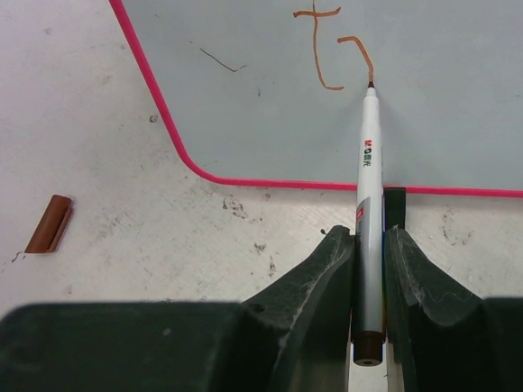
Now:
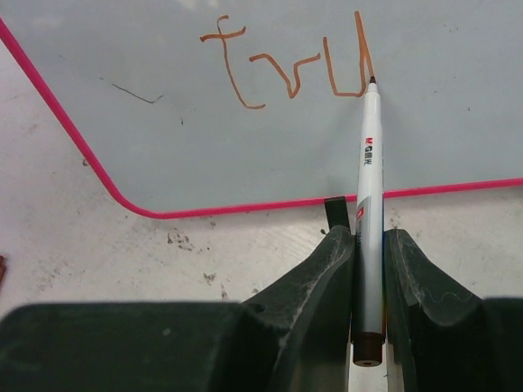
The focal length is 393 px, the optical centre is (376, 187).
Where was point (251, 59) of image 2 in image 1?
[339, 40]
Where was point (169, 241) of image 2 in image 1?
[225, 206]
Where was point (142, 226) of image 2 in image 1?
[200, 188]
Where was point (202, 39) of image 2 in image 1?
[295, 14]
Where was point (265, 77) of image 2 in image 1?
[349, 60]
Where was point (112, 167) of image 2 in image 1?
[184, 129]
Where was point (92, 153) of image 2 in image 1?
[168, 113]
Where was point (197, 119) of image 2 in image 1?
[274, 93]
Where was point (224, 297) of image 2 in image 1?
[271, 269]
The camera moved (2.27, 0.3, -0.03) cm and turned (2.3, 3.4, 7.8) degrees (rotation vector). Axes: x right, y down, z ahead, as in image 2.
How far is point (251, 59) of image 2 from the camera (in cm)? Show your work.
Match in image 1: (339, 40)
Lens distortion: small
Corrected for the turn = (339, 40) rotated by (-2.3, -3.4, -7.8) degrees = (298, 64)
Disparity in x = 298 - 251 = 47 px
Pixels from centre = 298 - 376 = -78 px
Depth = (focal length · move right - pixels from centre · move ahead) / disparity = (393 · 2.27 - (-78) · (-0.03)) / 47 = (892.11 - 2.34) / 47 = 889.77 / 47 = 18.9 cm
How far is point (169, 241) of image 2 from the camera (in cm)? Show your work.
Match in image 1: (225, 206)
Lens distortion: small
Corrected for the turn = (225, 206) rotated by (-2.3, -3.4, -7.8) degrees = (202, 245)
Disparity in x = 202 - 169 = 33 px
Pixels from centre = 202 - 376 = -174 px
Depth = (focal length · move right - pixels from centre · move ahead) / disparity = (393 · 2.27 - (-174) · (-0.03)) / 33 = (892.11 - 5.22) / 33 = 886.89 / 33 = 26.9 cm
